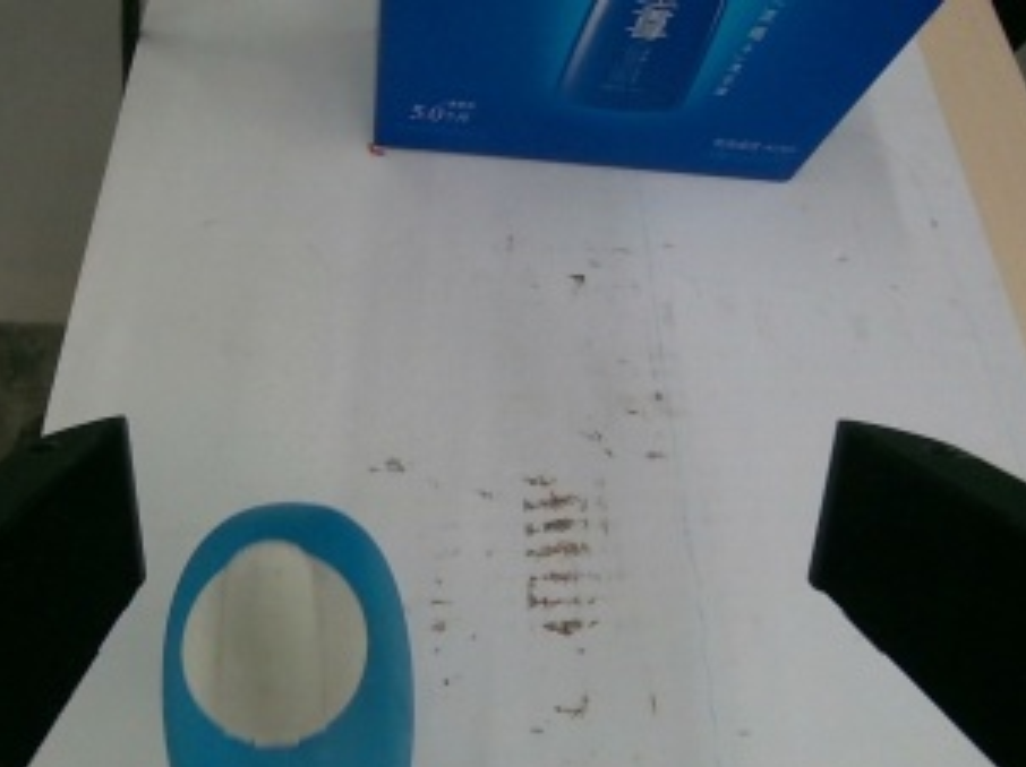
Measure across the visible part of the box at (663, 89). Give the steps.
Real size ≈ 24.6 cm
Endpoints: (378, 89), (864, 89)
Size in pixels = 864 - 378 = 486 px
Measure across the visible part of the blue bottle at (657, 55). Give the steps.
Real size ≈ 6.4 cm
Endpoints: (572, 55), (704, 55)
Size in pixels = 704 - 572 = 132 px
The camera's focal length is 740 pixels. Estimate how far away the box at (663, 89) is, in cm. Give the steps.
Depth = focal length · real size / size in pixels = 740 · 24.6 / 486 = 37.5 cm
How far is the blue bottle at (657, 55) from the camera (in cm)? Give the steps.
Depth = focal length · real size / size in pixels = 740 · 6.4 / 132 = 35.9 cm
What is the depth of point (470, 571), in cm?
32.7
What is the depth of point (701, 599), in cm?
33.0
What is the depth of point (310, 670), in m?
0.305
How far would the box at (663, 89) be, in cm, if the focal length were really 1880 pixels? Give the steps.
Depth = focal length · real size / size in pixels = 1880 · 24.6 / 486 = 95.2 cm
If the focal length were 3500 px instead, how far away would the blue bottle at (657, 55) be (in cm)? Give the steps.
Depth = focal length · real size / size in pixels = 3500 · 6.4 / 132 = 169.7 cm
